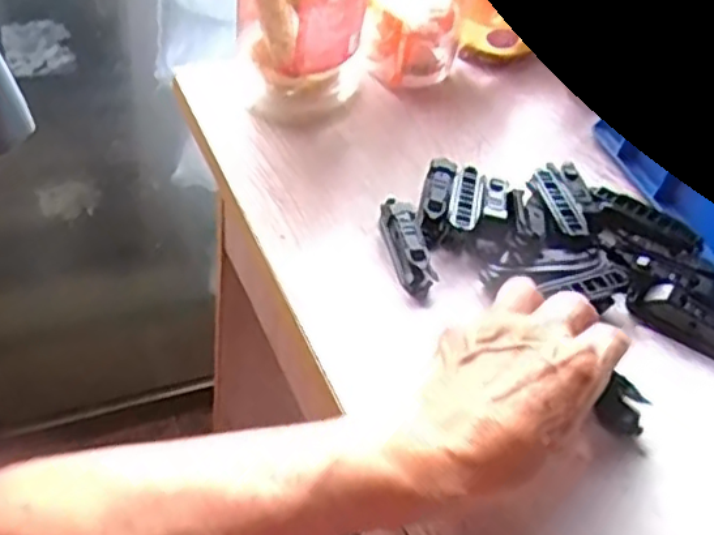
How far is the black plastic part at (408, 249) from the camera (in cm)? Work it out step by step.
Opposite edges: (390, 197), (424, 300)
Actual size ≈ 7.0 cm
Apparent size = sqrt((424 - 390)^2 + (300 - 197)^2) = 108 px
Focal length ≈ 790 px
Distance from the camera = focal length * actual size / apparent size = 790 * 7.0 / 108 = 51.2 cm
